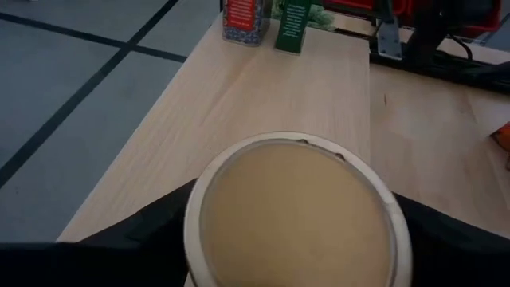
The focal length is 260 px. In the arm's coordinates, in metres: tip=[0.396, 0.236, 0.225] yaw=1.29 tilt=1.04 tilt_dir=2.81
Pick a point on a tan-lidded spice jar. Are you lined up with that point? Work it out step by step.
Tan-lidded spice jar: at (294, 211)
Where the gripper would land, going straight down: (280, 190)
Gap right in the image ≈ 0.000 m
Gap up in the image ≈ -0.019 m
Image right, in the arm's axes = (cos(yaw), sin(yaw)) = (cos(1.29), sin(1.29)) = (0.277, 0.961)
Image up, in the arm's axes = (-sin(yaw), cos(yaw)) = (-0.961, 0.277)
Move = gap right × image right + gap up × image up = 0.000 × (0.277, 0.961) + (-0.019) × (-0.961, 0.277) = (0.018, -0.005) m
Goal = tip + move = (0.396, 0.236) + (0.018, -0.005) = (0.414, 0.231) m
Length of the move = √(0.018² + (-0.005)²) = 0.019 m
Lined up (within 0.02 m)? 0.019 < 0.02, so yes
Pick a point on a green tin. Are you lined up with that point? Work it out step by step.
Green tin: at (293, 23)
Where the gripper would land, going straight down: (280, 190)
Gap right in the image ≈ 0.033 m
Gap up in the image ≈ 0.223 m
Image right, in the arm's axes = (cos(yaw), sin(yaw)) = (cos(1.29), sin(1.29)) = (0.277, 0.961)
Image up, in the arm's axes = (-sin(yaw), cos(yaw)) = (-0.961, 0.277)
Move = gap right × image right + gap up × image up = 0.033 × (0.277, 0.961) + 0.223 × (-0.961, 0.277) = (-0.205, 0.093) m
Goal = tip + move = (0.396, 0.236) + (-0.205, 0.093) = (0.191, 0.329) m
Length of the move = √((-0.205)² + 0.093²) = 0.225 m
Lined up (within 0.02 m)? 0.225 ≥ 0.02, so no
